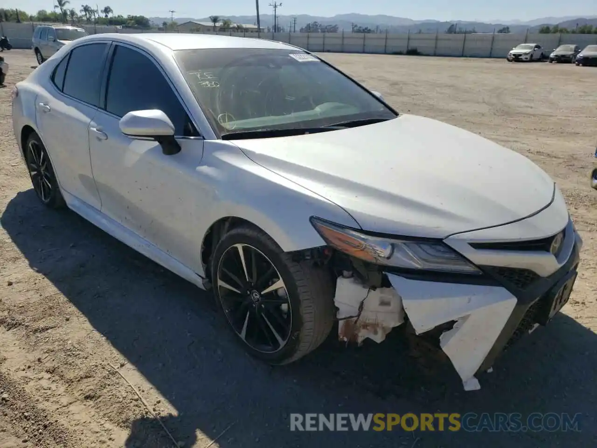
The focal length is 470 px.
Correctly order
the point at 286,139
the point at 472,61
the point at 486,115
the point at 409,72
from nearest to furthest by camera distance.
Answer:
the point at 286,139, the point at 486,115, the point at 409,72, the point at 472,61

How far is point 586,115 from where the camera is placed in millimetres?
10500

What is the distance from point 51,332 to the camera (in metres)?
2.87

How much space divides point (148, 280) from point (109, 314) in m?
0.45

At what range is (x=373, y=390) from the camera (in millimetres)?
2461

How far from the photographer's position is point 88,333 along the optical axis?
2.87m

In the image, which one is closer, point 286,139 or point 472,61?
point 286,139

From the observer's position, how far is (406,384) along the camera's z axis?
2.50 meters

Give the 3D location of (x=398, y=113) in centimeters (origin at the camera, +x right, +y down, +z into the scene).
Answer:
(77, -86, 363)

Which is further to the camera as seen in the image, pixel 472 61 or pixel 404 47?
pixel 404 47

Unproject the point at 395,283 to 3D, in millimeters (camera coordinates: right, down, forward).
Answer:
(416, 252, 2006)

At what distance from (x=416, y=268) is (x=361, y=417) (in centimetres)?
84

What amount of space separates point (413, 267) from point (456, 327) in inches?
12.3

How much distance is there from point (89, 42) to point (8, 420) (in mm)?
2913

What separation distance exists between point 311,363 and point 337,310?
505 millimetres

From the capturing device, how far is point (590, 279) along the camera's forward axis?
11.4 ft

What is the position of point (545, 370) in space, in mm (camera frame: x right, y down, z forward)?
(1374, 812, 2605)

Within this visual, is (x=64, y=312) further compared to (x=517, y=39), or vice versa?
(x=517, y=39)

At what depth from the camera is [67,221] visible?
4359 mm

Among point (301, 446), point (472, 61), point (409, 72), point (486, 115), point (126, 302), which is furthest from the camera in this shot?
point (472, 61)

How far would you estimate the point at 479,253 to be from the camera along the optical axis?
2004 mm

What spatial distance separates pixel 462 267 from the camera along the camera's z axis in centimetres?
201

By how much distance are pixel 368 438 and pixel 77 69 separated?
11.5 feet
